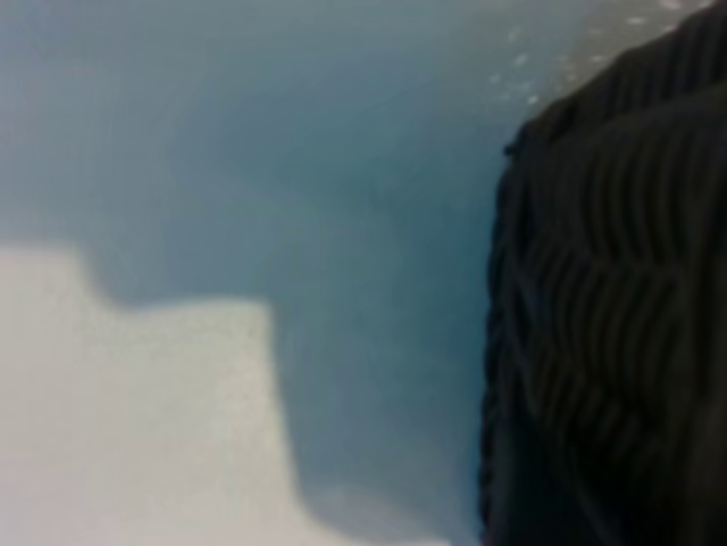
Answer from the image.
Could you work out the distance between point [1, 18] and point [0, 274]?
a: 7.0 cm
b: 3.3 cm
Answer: b: 3.3 cm
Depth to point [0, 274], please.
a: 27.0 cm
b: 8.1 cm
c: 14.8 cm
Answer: b: 8.1 cm
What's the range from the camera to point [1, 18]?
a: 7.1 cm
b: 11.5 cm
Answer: a: 7.1 cm
